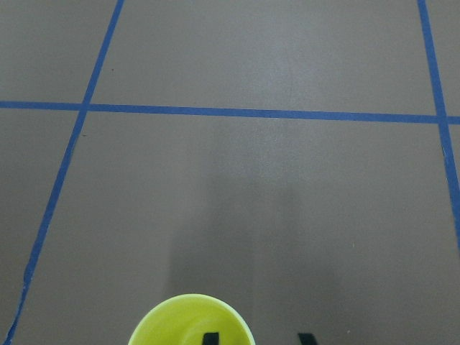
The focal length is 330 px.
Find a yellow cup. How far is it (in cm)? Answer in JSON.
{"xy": [190, 323], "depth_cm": 23.0}
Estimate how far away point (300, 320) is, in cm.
28.7
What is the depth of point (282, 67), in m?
0.396
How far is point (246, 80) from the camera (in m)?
0.393
